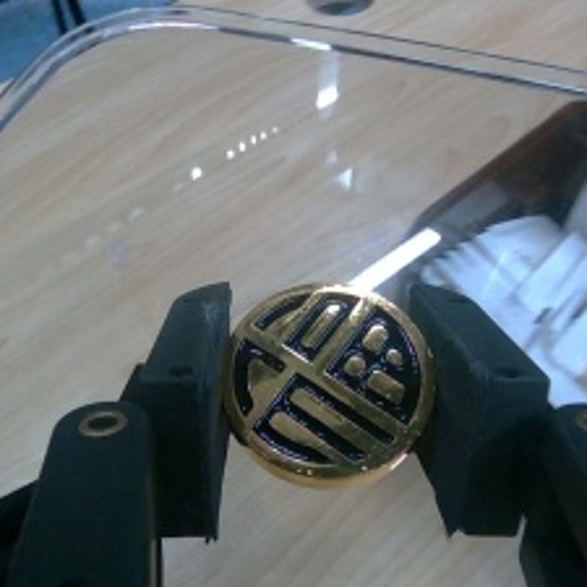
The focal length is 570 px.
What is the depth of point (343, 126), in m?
0.336
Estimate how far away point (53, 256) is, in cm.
29.8
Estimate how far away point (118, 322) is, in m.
0.272
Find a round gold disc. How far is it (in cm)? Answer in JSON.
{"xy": [330, 371], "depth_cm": 9.4}
